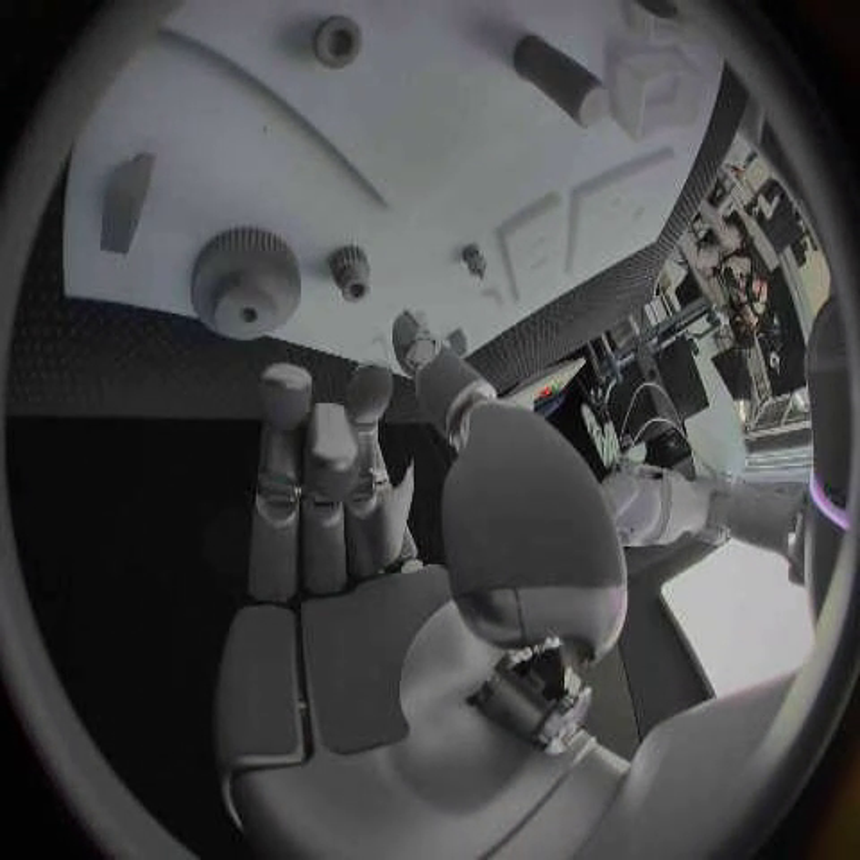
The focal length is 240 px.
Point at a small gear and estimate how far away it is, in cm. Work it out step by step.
Pixel: (352, 267)
Edge pixels: (333, 281), (369, 263)
Size in the image = sqrt((369 - 333)**2 + (281 - 263)**2) = 40 px
True size ~ 2.2 cm
Depth = focal length * true size / size in the image = 240 * 2.2 / 40 = 13.2 cm
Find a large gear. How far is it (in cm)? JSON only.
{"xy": [246, 282], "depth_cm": 8.8}
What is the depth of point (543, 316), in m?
0.315
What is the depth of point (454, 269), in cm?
16.9
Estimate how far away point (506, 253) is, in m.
0.165
